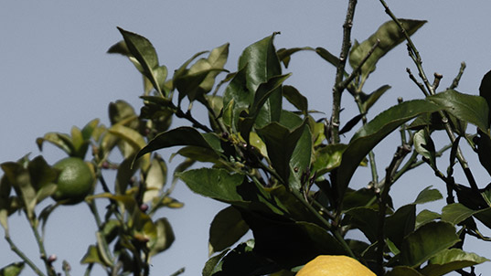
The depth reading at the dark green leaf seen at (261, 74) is 875 mm.
